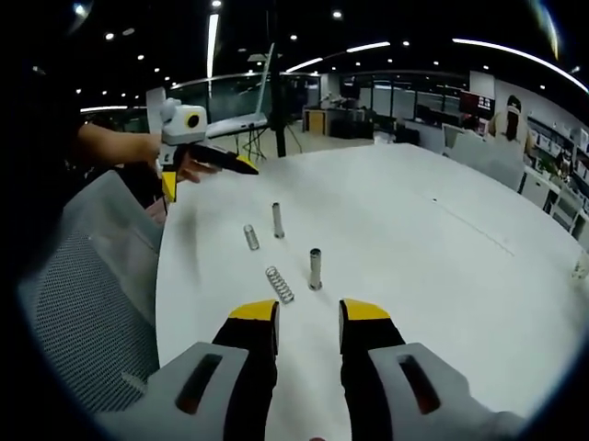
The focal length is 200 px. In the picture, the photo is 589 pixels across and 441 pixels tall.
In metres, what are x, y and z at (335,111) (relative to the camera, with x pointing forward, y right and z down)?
(4.781, 0.916, -2.926)

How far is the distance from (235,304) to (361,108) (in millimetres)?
6069

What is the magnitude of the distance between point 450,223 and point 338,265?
270mm

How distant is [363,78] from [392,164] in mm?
6187

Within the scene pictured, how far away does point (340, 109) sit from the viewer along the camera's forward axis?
4.794 meters

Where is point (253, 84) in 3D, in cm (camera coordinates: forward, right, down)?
(472.8, -145.4, -399.9)

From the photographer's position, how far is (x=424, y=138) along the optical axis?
3676mm

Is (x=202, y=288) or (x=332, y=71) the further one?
(x=332, y=71)

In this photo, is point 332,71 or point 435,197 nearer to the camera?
point 435,197

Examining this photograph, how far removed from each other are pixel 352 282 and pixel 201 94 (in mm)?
6466

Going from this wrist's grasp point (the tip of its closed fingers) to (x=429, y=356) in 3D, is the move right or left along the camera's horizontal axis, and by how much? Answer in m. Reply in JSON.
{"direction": "right", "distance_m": 0.039}

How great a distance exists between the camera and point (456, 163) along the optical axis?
736mm

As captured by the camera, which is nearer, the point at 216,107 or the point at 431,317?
the point at 431,317

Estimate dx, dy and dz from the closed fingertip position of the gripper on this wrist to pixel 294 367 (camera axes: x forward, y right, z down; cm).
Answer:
(1.6, -1.2, 7.8)

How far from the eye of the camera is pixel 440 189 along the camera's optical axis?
0.458 meters

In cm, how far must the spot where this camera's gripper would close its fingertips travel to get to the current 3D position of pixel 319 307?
8.6

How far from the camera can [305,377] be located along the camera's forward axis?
13.3 cm

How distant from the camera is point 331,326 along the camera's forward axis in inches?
7.06

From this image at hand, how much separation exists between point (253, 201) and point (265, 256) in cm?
17.6

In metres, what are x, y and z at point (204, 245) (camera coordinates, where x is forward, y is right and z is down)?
(0.293, -0.161, 0.047)

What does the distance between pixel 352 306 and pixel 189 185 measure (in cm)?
59.5

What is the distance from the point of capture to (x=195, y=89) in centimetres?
430.8

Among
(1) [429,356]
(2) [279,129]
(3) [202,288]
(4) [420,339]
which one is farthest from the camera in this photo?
(2) [279,129]

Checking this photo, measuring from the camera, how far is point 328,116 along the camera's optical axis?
15.850 feet

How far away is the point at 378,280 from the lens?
0.226 meters

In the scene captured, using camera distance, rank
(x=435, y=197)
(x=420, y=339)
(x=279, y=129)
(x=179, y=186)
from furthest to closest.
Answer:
(x=279, y=129) > (x=179, y=186) > (x=435, y=197) > (x=420, y=339)

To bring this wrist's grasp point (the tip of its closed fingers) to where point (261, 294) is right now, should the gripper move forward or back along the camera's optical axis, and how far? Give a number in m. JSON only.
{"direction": "forward", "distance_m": 0.091}
